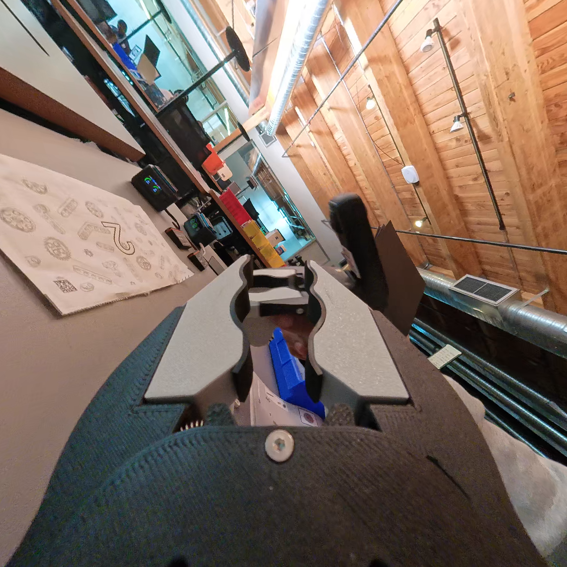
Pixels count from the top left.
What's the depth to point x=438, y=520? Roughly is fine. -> 4 centimeters
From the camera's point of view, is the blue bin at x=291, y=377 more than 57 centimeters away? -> no
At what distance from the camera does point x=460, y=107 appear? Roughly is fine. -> 253 centimeters
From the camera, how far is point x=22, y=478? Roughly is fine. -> 10 centimeters
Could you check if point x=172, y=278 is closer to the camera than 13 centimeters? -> no
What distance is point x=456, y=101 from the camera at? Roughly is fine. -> 262 centimeters
